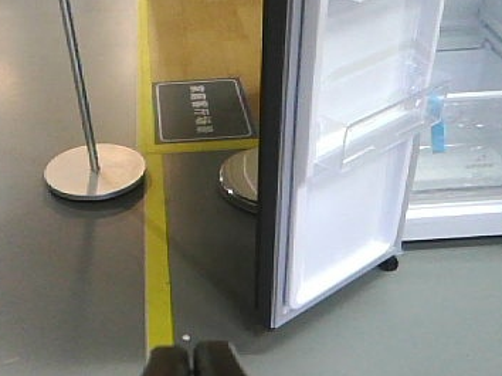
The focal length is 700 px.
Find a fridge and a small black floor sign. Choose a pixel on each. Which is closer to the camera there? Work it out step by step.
Fridge: pixel (414, 46), depth ~ 116.9 cm
Small black floor sign: pixel (194, 109), depth ~ 220.1 cm
Comparison: 116.9 < 220.1
Answer: fridge
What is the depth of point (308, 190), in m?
1.157
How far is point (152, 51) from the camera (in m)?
2.601
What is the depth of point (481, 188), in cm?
171.4
